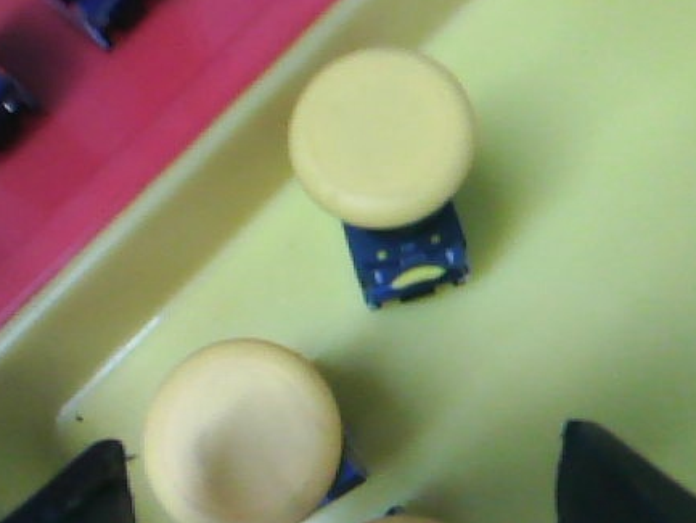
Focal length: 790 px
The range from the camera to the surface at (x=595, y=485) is 10.0 cm.
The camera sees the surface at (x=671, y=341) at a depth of 21.6 cm.
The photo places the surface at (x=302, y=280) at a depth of 23.5 cm.
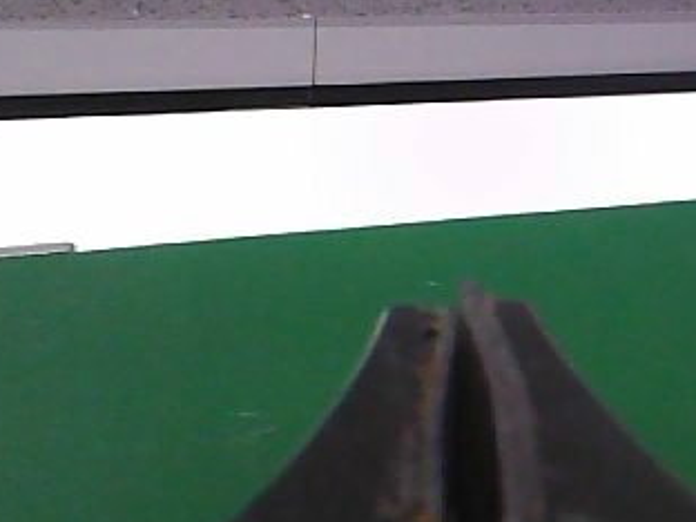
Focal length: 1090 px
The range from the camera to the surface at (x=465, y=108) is 60.2 cm.
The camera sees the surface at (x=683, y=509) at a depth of 7.8 cm.
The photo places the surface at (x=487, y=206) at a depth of 53.7 cm.
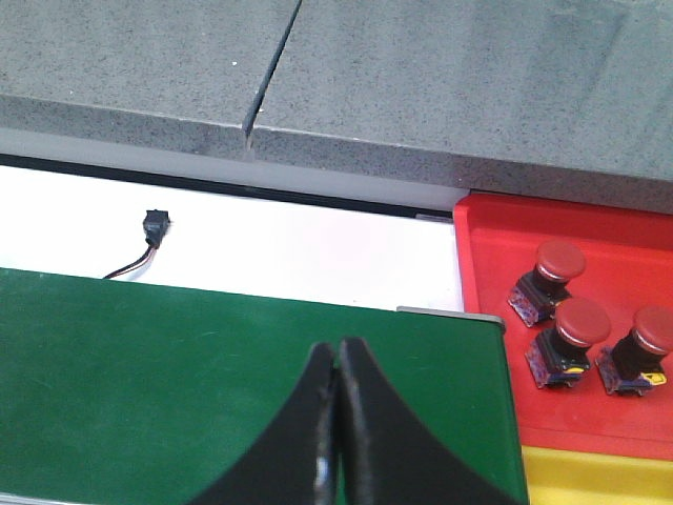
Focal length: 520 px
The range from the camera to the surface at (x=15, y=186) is 53.1 cm.
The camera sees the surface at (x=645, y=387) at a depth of 39.4 cm.
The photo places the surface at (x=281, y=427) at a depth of 7.8 cm.
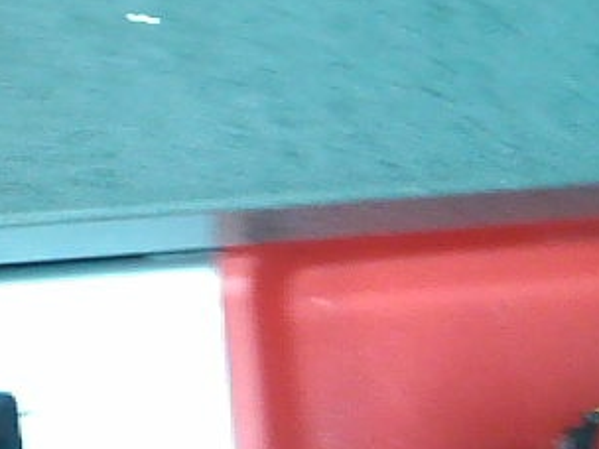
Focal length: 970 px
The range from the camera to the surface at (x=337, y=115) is 29.8 cm.
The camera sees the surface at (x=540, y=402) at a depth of 35.9 cm.
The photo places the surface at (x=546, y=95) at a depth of 29.8 cm.
